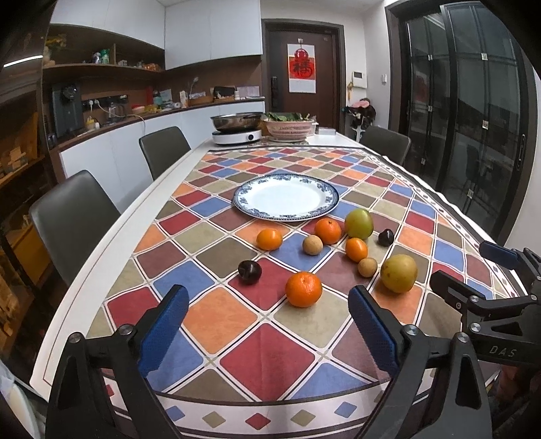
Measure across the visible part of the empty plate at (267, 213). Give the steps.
Real size ≈ 22.1 cm
Opposite edges: (231, 199), (338, 195)
Apparent size = √((338 − 231)² + (199 − 195)²) = 107 px
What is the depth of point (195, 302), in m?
0.23
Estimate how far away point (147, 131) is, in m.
1.21
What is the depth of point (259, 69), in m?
1.79
